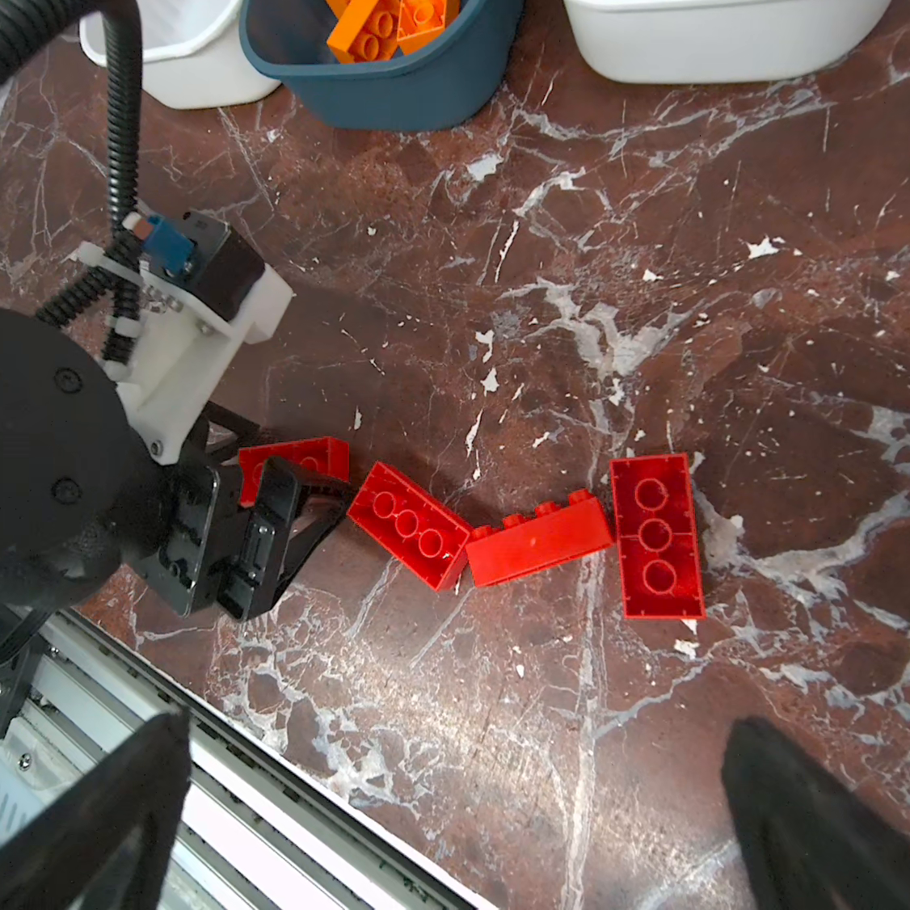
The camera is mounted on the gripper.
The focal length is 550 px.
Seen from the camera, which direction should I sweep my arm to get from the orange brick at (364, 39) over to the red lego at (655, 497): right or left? right
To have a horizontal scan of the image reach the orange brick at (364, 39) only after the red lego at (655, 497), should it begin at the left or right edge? right
